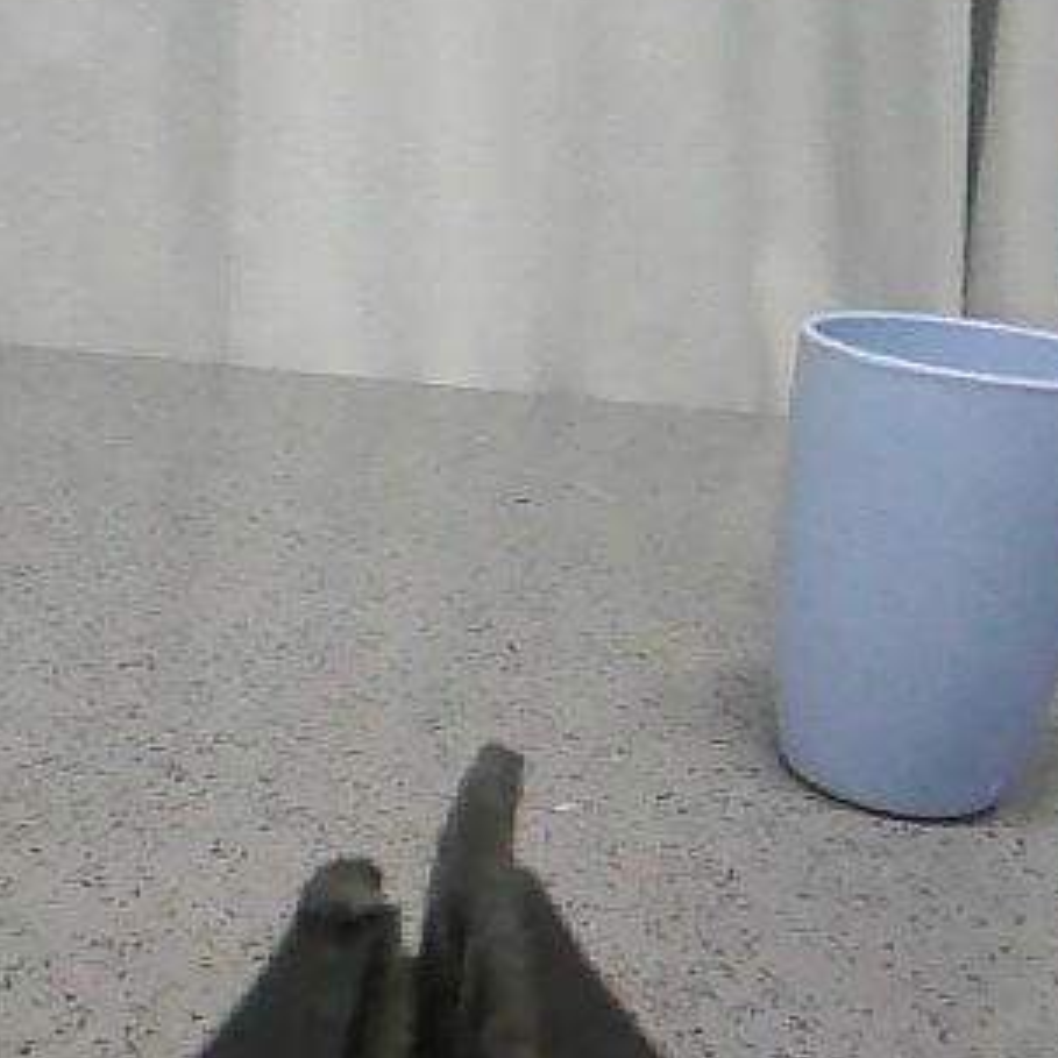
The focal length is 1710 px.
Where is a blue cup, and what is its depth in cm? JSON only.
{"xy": [965, 448], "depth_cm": 35.3}
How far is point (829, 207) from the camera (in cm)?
77.3
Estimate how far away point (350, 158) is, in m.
0.759
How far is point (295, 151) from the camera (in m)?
0.756
